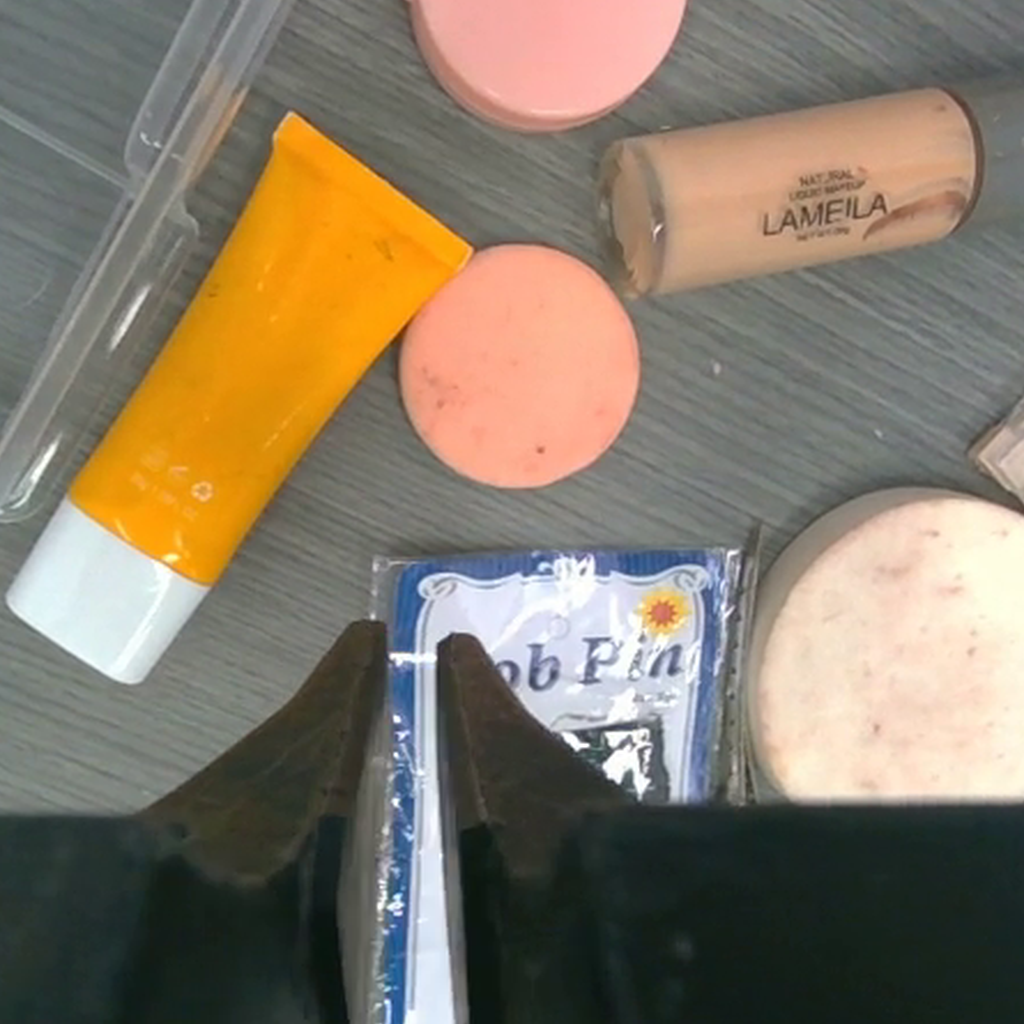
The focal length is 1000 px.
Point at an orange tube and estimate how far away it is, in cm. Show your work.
Pixel: (334, 258)
Edge pixels: (44, 631), (382, 180)
Span in the image = √((382 - 44)² + (631 - 180)²) = 564 px
True span ≈ 11.6 cm
Depth = focal length × true span / span in the image = 1000 × 11.6 / 564 = 20.6 cm
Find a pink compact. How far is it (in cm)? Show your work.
Pixel: (544, 40)
Edge pixels: (422, 51), (666, 51)
Span in the image = 666 - 422 = 244 px
True span ≈ 4.9 cm
Depth = focal length × true span / span in the image = 1000 × 4.9 / 244 = 20.1 cm
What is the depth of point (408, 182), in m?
0.21
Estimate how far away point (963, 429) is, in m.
0.24
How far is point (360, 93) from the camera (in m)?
0.21
